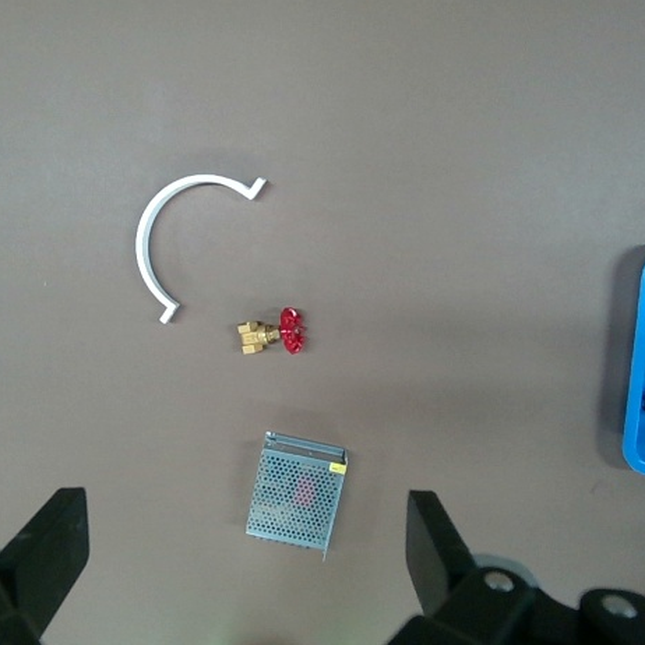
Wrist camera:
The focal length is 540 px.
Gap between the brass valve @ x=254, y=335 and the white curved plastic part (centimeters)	7.0 centimeters
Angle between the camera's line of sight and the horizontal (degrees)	82 deg
